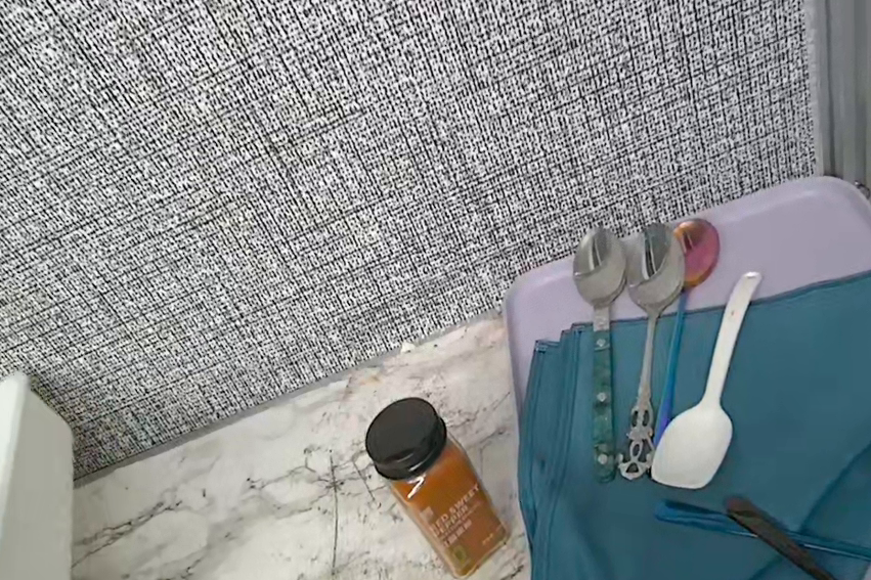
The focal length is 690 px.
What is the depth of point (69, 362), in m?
0.625
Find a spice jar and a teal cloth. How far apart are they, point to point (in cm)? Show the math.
Spice jar: at (416, 455), depth ≈ 36.4 cm
Teal cloth: at (832, 399), depth ≈ 39.3 cm
Difference in the image plane ≈ 23.9 cm
Depth difference = 39.3 − 36.4 = 2.9 cm
Straight-line distance = √(difference in the image plane² + depth difference²) = √(23.9² + 2.9²) = 24.1 cm
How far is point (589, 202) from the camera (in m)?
0.580
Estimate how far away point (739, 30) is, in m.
0.515
